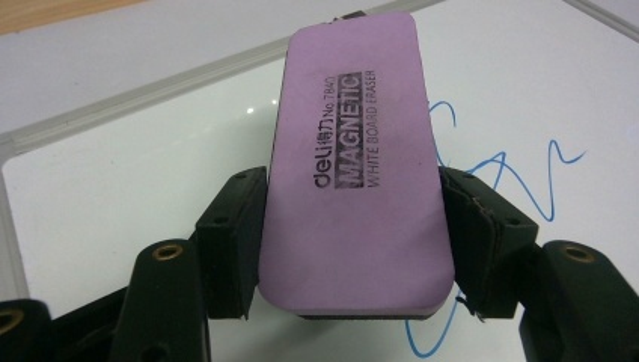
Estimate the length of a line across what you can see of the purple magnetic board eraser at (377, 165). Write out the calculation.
Real span ≈ 4.4 cm
Edges: (272, 165), (436, 165)
Span in pixels = 436 - 272 = 164 px
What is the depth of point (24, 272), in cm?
13.7
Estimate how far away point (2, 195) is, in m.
0.15
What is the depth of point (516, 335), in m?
0.14
